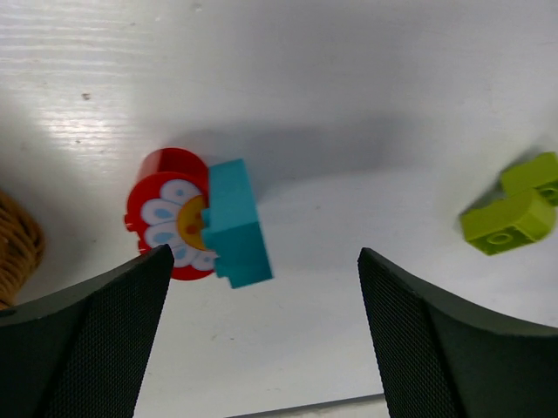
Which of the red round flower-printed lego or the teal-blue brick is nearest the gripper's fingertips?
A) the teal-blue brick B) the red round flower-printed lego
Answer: A
